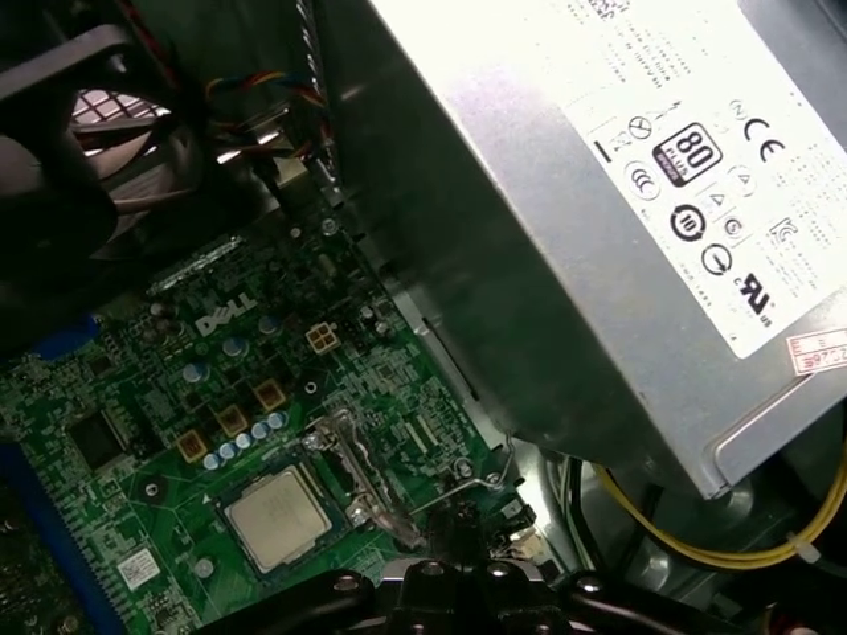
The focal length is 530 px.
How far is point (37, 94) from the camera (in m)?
0.09
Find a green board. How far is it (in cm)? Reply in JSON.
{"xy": [142, 509], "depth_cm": 21.0}
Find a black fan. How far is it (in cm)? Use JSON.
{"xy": [93, 221], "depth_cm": 13.1}
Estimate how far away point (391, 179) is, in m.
0.15
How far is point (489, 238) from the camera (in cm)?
10.9
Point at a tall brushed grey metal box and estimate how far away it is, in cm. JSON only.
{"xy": [601, 184], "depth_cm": 9.3}
